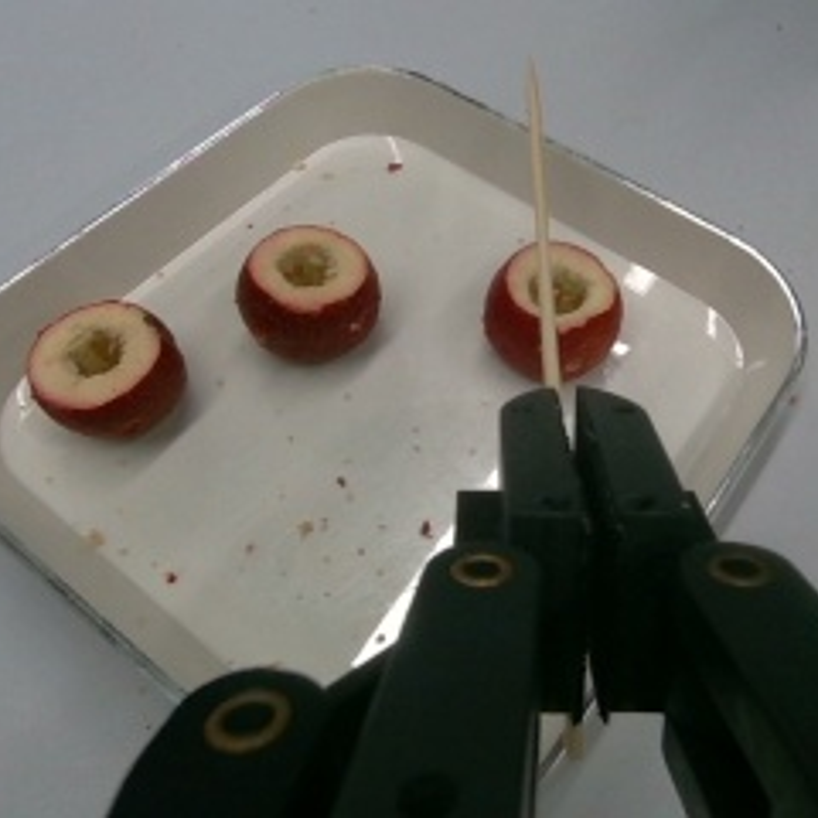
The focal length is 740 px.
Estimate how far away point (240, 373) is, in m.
0.170
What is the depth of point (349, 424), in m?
0.165
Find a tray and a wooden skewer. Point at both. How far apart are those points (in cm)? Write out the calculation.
Tray: pixel (236, 536), depth ~ 15.0 cm
Wooden skewer: pixel (553, 366), depth ~ 14.5 cm
Gap across the image ~ 7.3 cm
Depth gap = 15.0 - 14.5 = 0.5 cm
Straight-line distance = sqrt(gap across the image**2 + depth gap**2) = sqrt(7.3**2 + 0.5**2) = 7.3 cm
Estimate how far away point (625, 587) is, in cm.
7.4
